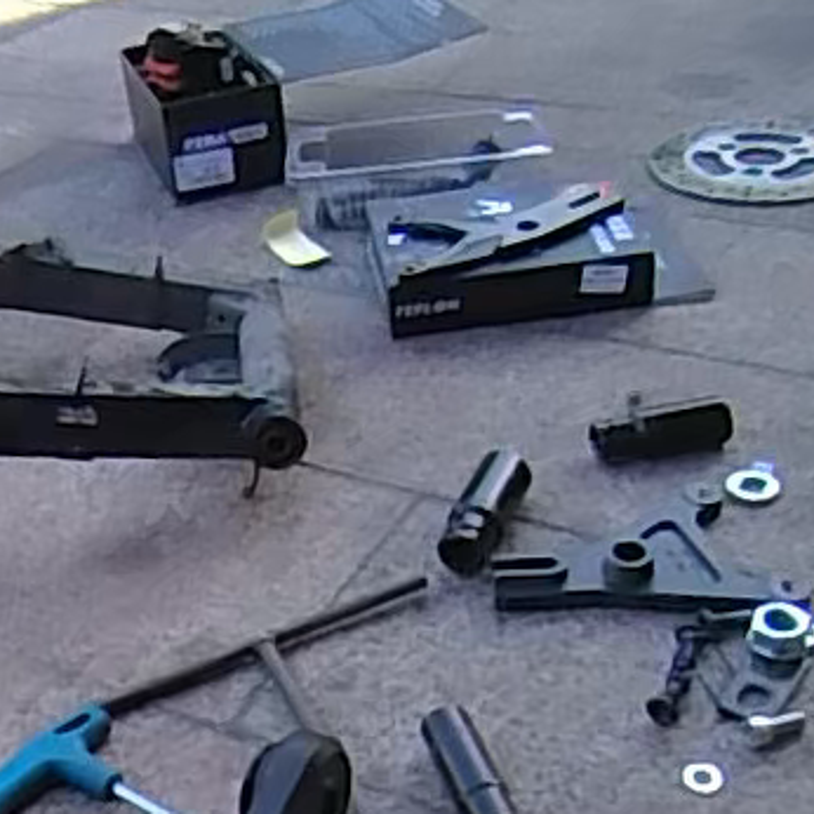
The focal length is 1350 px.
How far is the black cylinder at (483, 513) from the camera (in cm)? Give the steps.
Edges: (514, 450), (453, 572)
Real size ~ 7.2 cm
Apparent size = sqrt((514 - 453)**2 + (572 - 450)**2) = 136 px
Depth = focal length * real size / apparent size = 1350 * 7.2 / 136 = 71.5 cm
